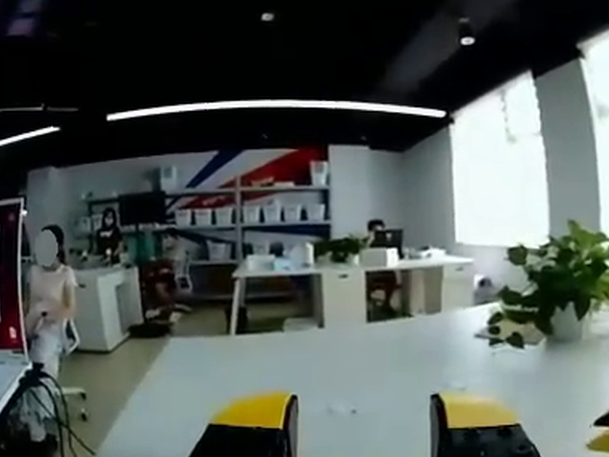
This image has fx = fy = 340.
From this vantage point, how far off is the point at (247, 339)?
109.9 cm
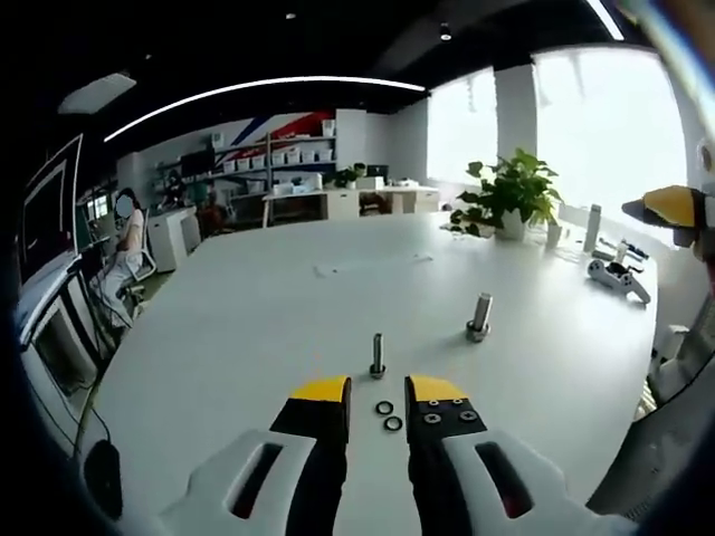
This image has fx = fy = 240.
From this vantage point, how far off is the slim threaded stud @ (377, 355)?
24.6 cm
